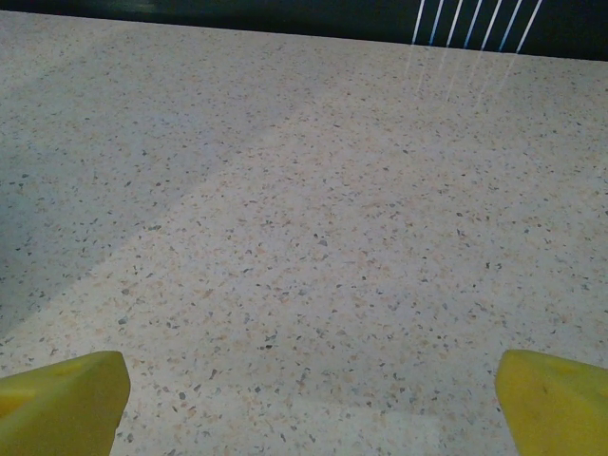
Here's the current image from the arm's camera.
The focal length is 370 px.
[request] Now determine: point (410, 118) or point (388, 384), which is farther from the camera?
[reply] Depth comparison of point (410, 118) and point (388, 384): the farther is point (410, 118).
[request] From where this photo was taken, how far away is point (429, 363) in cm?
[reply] Along the camera's viewing axis, point (429, 363) is 17.5 centimetres out.
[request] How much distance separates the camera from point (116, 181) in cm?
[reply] Point (116, 181) lies at roughly 24.8 centimetres from the camera.
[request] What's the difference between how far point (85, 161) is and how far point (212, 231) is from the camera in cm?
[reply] Along the optical axis, point (85, 161) is offset behind point (212, 231) by 3.8 centimetres.
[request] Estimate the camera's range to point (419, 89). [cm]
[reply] Along the camera's viewing axis, point (419, 89) is 33.3 centimetres out.
